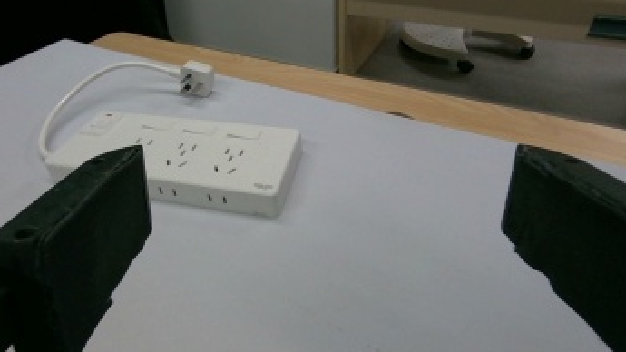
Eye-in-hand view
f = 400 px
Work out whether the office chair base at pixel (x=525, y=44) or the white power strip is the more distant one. the office chair base
